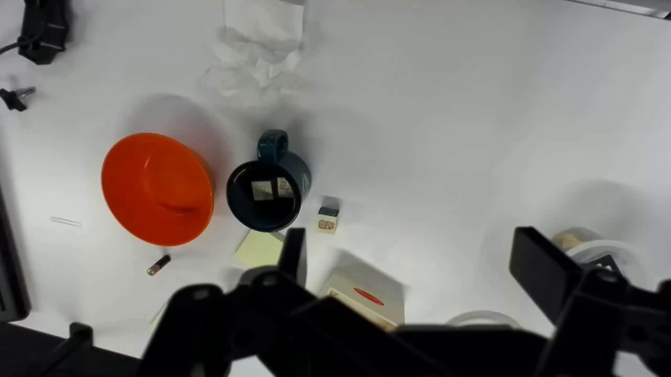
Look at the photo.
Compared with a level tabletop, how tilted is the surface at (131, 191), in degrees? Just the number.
61
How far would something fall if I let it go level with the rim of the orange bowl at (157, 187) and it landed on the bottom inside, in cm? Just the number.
5.2
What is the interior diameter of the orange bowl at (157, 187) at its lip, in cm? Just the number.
15.9
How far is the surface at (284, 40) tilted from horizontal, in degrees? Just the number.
3
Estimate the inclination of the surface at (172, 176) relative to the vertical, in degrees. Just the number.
89
